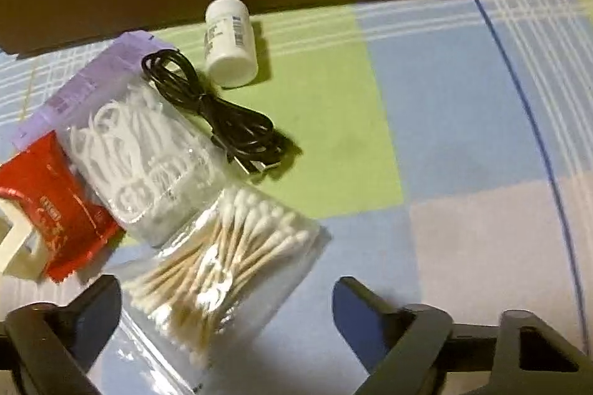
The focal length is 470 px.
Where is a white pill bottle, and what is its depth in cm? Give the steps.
Position in the image: (232, 63)
Endpoints: (205, 45), (254, 39)
Span in pixels = sqrt((254 - 205)^2 + (45 - 39)^2) = 49 px
True span ≈ 2.6 cm
Distance = focal length * true span / span in pixels = 470 * 2.6 / 49 = 24.9 cm
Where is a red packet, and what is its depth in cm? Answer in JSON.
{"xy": [76, 226], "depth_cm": 21.3}
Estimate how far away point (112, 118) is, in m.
0.237
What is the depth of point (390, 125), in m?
0.217
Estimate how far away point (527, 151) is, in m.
0.189
